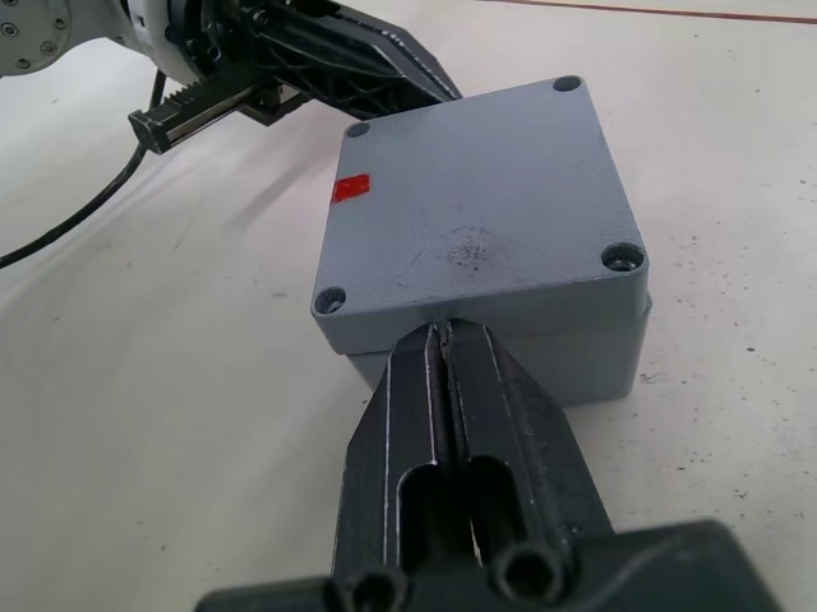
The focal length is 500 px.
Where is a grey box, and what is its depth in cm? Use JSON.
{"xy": [480, 209], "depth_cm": 11.0}
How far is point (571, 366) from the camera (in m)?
0.116
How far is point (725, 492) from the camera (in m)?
0.121
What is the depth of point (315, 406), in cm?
15.4
